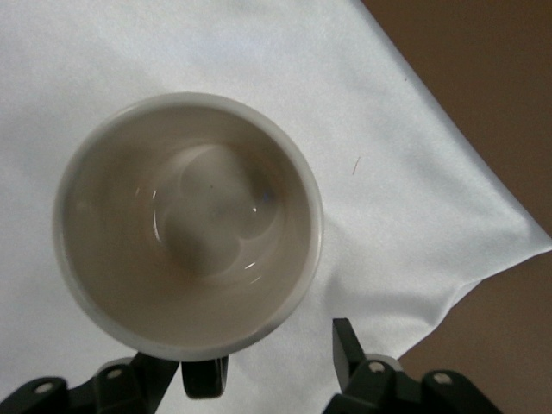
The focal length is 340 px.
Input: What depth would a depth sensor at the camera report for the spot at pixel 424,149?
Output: around 0.205 m
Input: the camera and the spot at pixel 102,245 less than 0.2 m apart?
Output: yes
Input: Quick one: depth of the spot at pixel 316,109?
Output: around 0.201 m
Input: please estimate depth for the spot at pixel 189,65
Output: around 0.194 m
